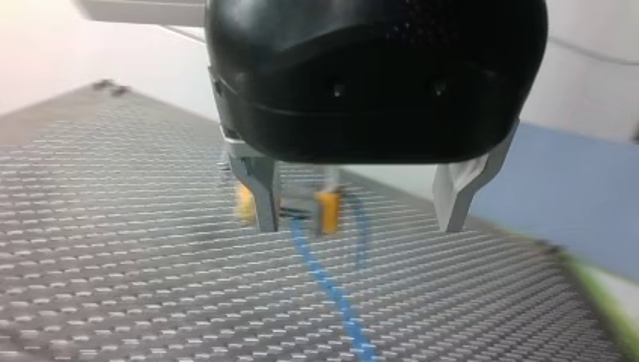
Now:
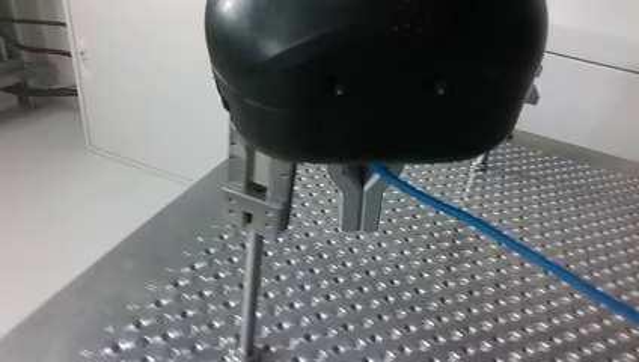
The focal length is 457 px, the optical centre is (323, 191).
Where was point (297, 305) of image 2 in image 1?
out of view
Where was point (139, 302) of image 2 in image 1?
out of view
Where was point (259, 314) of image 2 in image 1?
out of view
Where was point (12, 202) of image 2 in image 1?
out of view
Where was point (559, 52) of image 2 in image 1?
hidden
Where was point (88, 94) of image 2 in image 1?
out of view
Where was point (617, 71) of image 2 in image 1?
hidden
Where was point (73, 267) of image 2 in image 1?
out of view
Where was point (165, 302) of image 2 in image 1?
out of view
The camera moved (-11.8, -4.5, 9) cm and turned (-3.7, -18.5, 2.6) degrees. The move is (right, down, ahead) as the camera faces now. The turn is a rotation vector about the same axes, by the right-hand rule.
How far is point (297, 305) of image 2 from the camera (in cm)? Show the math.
Same point in image 1: out of view, so can't triangulate
Depth ≈ 32.8 cm
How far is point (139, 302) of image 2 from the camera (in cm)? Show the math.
Same point in image 1: out of view, so can't triangulate
Depth ≈ 30.7 cm
